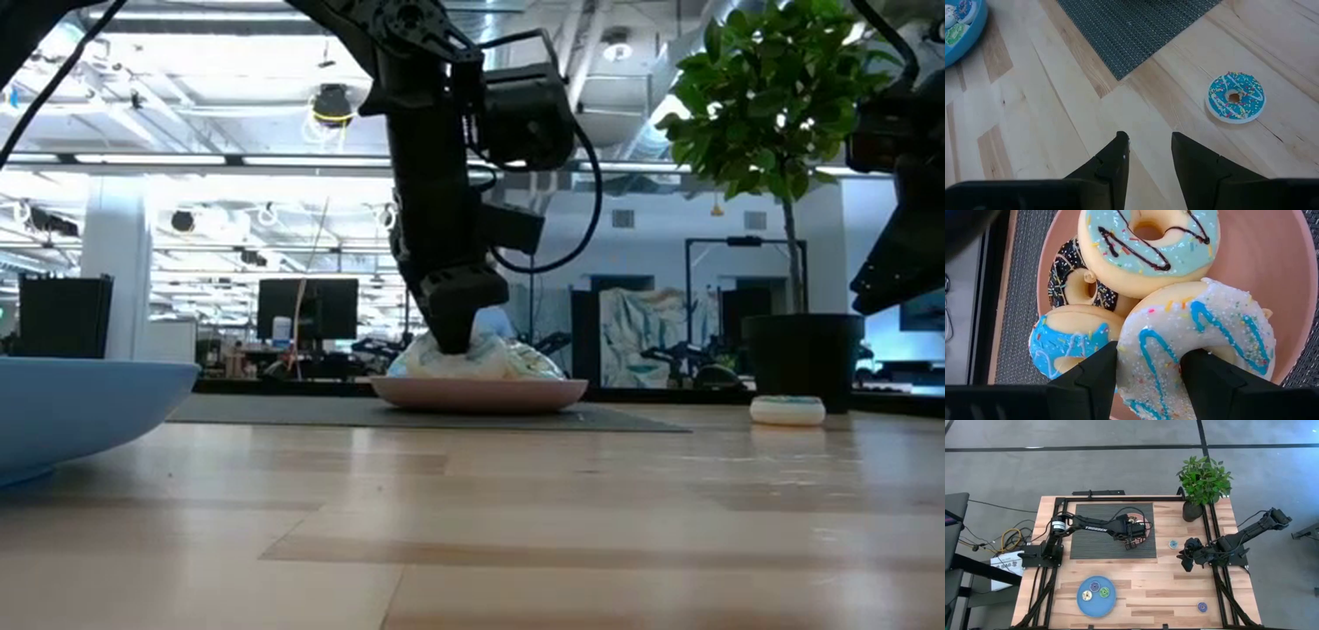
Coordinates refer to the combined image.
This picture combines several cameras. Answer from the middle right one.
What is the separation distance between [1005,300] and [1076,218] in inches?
6.21

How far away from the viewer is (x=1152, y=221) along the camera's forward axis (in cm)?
10.2

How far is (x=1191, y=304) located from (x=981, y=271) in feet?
0.863

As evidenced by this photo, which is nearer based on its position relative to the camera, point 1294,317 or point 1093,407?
point 1093,407

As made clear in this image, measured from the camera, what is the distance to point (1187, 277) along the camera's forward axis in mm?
91

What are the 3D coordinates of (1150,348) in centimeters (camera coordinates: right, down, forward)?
(0.8, 1.4, 7.8)

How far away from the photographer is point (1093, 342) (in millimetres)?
106

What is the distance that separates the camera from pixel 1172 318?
0.076 m

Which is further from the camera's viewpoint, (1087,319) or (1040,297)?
(1040,297)

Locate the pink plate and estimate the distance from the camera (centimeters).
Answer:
(1290, 279), 9.6 centimeters

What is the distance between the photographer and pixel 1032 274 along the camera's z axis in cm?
21.3

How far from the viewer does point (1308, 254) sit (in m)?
0.089

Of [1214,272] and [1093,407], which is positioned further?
[1214,272]

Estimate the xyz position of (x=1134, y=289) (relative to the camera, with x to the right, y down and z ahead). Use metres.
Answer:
(0.001, -0.013, 0.093)

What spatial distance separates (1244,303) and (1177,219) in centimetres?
5.2

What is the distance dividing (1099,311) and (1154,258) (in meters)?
0.044

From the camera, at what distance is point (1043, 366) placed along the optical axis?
12.4cm

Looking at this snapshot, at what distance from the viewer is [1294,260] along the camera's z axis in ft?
0.307
